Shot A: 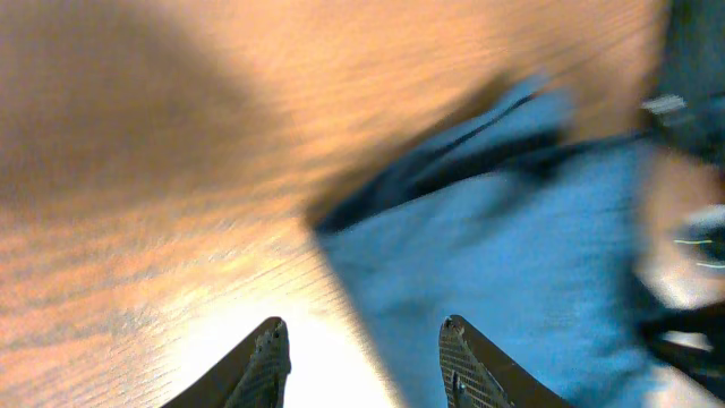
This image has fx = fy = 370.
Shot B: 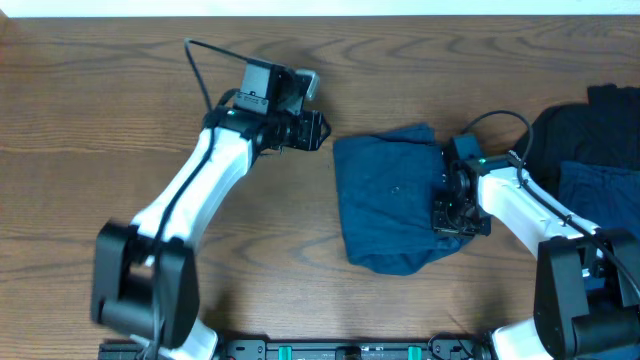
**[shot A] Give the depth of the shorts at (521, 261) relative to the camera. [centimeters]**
approx. 29.1 centimeters

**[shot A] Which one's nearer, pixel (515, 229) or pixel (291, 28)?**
pixel (291, 28)

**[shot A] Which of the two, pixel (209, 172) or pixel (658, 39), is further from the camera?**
pixel (658, 39)

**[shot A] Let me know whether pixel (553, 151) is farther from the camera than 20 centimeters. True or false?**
true

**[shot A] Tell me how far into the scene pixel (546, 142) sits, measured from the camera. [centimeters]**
approx. 32.4 centimeters

